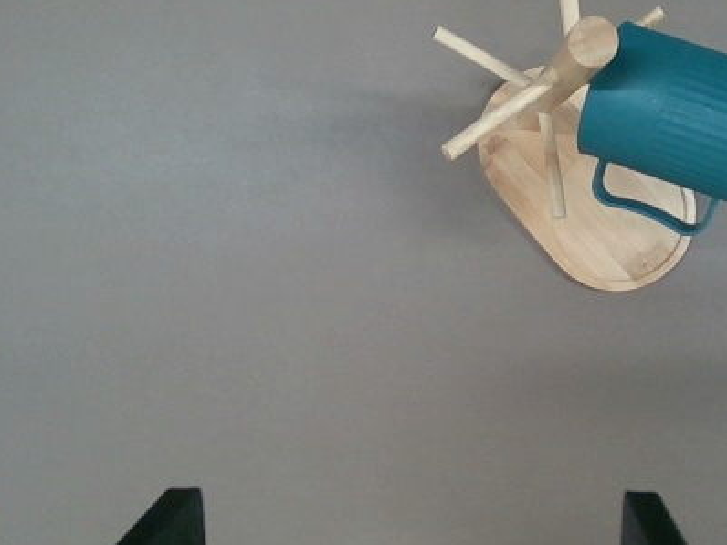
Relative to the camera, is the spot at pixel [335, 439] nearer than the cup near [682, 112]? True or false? False
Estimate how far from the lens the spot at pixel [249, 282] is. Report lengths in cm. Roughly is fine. 65
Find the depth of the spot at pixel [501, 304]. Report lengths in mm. 630
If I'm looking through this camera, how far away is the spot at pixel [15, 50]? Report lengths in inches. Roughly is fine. 26
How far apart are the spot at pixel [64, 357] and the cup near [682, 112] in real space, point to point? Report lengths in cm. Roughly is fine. 57
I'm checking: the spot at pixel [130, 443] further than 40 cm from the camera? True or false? True
